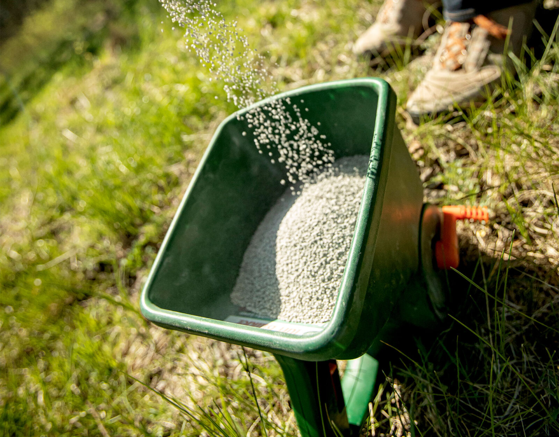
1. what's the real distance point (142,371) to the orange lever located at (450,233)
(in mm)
about 376mm
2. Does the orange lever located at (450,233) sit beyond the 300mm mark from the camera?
yes
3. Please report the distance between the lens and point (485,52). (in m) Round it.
about 0.64m
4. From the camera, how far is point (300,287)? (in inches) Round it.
about 21in
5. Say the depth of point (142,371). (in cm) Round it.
about 69cm
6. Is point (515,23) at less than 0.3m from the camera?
no
